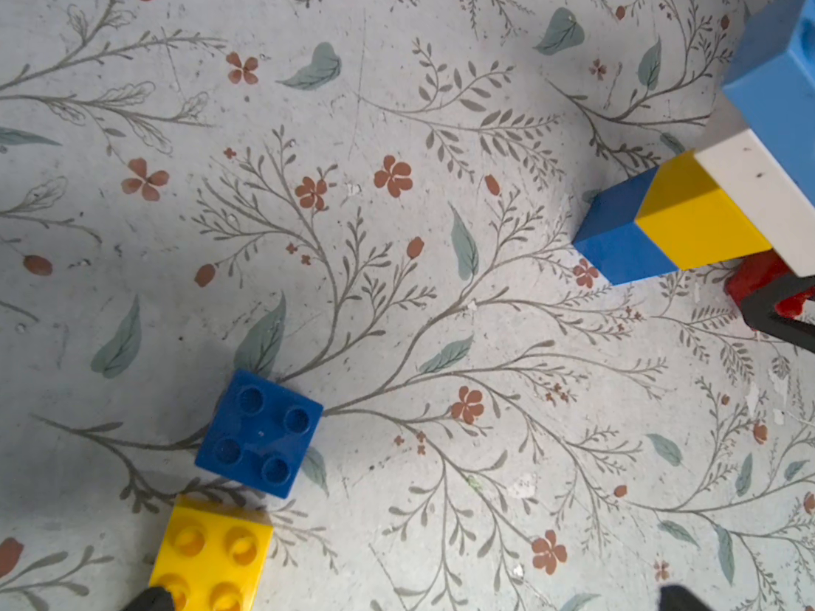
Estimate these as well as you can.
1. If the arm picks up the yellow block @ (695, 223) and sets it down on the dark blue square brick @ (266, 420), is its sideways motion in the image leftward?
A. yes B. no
A
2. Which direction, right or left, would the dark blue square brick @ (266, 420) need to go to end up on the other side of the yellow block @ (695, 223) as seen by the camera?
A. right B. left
A
